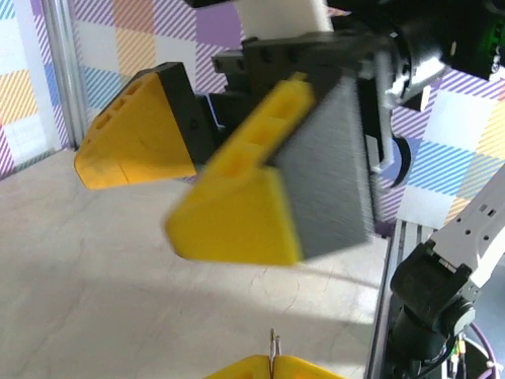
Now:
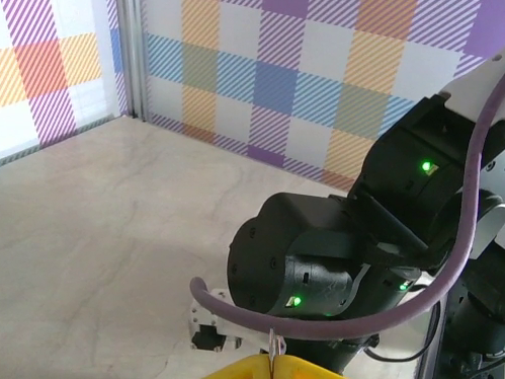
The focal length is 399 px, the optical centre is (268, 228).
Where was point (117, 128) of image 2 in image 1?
[59, 162]
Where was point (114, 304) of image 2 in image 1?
[66, 350]
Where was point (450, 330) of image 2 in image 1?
[392, 341]
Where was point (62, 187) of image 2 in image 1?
[3, 232]
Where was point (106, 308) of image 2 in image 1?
[58, 356]
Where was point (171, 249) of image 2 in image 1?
[121, 287]
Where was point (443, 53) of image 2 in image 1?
hidden
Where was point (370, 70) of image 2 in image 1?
hidden
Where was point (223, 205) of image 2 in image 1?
hidden
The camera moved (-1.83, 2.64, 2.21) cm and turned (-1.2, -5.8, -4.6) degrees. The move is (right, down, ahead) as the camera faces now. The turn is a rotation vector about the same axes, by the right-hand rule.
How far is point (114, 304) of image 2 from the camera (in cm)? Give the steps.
Same point in image 1: (66, 350)
Lens distortion: small
With the camera's turn undone = (66, 350) rotated by (1.2, 5.8, 4.6) degrees = (107, 322)
Parallax in y = 322 - 304 = 18 px
Pixels from centre = 322 - 228 = 94 px
Depth = (focal length * move down - pixels from centre * move ahead) / parallax = (399 * 2.64 - 94 * 2.21) / 18 = (1053.36 - 207.74) / 18 = 845.62 / 18 = 47.0 cm
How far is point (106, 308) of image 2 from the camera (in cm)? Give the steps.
Same point in image 1: (58, 356)
Lens distortion: small
With the camera's turn undone = (58, 356) rotated by (1.2, 5.8, 4.6) degrees = (100, 326)
Parallax in y = 326 - 308 = 18 px
Pixels from centre = 326 - 228 = 98 px
Depth = (focal length * move down - pixels from centre * move ahead) / parallax = (399 * 2.64 - 98 * 2.21) / 18 = (1053.36 - 216.58) / 18 = 836.78 / 18 = 46.5 cm
